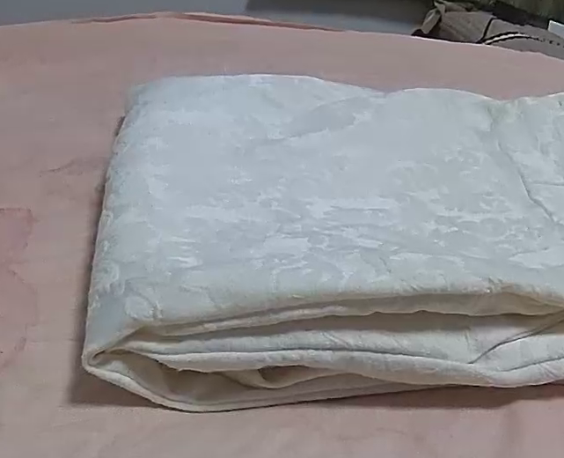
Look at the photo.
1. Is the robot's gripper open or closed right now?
The gripper isn't visible in this photo, so I can't tell whether it's open or closed.
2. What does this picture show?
It shows a folded piece of pale, patterned fabric lying on a pink cloth-covered surface.
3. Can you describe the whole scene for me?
A whitish fabric with a mottled, slightly shiny pattern is folded in layers and rests on a pink cloth surface, running out of view on the right. Behind the pink surface there is a greyish area at the top, with some brownish patterned material in the upper right corner.
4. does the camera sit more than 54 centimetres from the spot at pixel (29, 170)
no
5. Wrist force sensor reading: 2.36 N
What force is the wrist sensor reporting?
The wrist force sensor reports 2.36 N.
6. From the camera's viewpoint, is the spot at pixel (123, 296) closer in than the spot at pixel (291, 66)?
yes
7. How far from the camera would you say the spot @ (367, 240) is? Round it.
Somewhere near 22 centimetres.
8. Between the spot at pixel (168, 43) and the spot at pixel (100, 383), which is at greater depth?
The spot at pixel (168, 43) is the farther one.
